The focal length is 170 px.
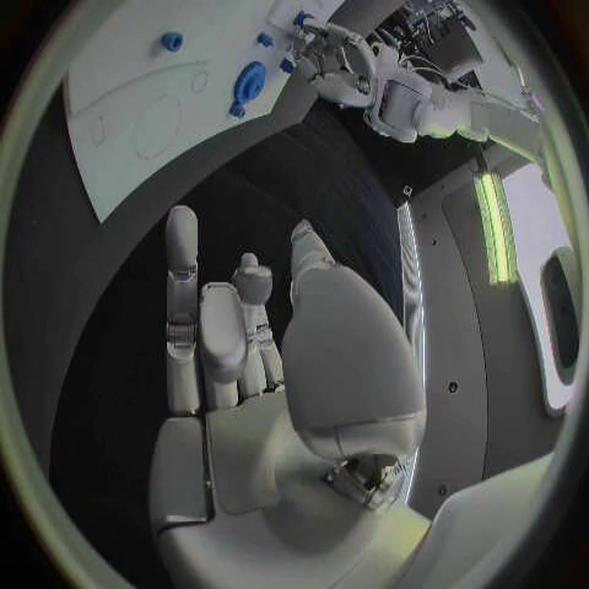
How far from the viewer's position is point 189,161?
214mm

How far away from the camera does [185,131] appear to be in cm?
15.1

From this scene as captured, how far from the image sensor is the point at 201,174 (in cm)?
27.8

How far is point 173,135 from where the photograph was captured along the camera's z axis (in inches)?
5.35

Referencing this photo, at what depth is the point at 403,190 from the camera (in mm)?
2127

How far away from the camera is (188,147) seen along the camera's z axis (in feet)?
0.581

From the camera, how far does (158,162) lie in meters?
0.143

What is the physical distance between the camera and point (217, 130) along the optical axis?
0.209 metres
